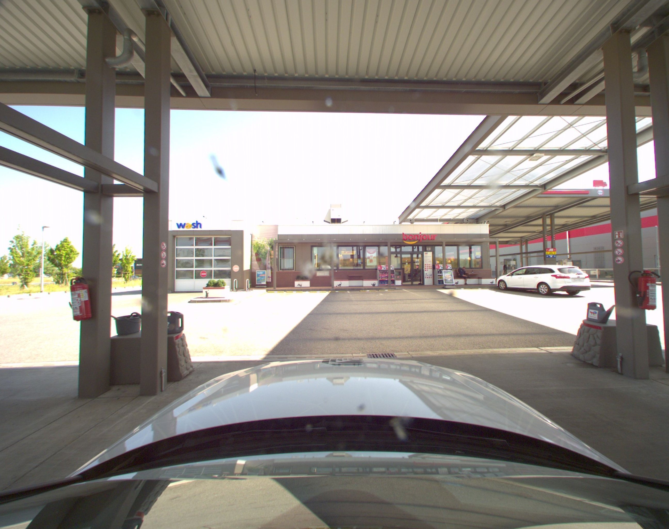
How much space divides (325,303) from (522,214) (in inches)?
842

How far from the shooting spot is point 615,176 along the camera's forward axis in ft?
11.4

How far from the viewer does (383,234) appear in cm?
1796

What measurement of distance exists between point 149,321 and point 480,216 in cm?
1975

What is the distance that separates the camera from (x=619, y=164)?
3460mm

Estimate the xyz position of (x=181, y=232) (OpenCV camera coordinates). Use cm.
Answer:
(-977, -184, 1555)

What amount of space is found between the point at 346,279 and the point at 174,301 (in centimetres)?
1004

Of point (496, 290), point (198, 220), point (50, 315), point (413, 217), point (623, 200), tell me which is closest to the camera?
point (623, 200)

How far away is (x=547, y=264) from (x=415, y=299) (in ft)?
24.9

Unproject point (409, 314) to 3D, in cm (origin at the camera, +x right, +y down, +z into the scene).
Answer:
(221, 161, 790)

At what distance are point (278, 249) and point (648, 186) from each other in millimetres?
16564

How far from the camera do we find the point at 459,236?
18.2 meters

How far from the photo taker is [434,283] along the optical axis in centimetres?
1795

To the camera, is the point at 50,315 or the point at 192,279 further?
the point at 192,279

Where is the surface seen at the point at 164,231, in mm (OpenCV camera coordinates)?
(-2242, -394, 3210)

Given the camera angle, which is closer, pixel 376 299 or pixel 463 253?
pixel 376 299

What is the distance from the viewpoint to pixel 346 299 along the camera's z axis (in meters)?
11.9

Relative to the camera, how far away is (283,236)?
1761 centimetres

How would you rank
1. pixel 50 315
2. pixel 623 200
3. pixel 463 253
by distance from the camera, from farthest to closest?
1. pixel 463 253
2. pixel 50 315
3. pixel 623 200

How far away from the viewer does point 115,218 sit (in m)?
3.30

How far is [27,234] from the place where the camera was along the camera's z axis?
2141 cm

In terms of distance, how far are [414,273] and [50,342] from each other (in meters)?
20.4
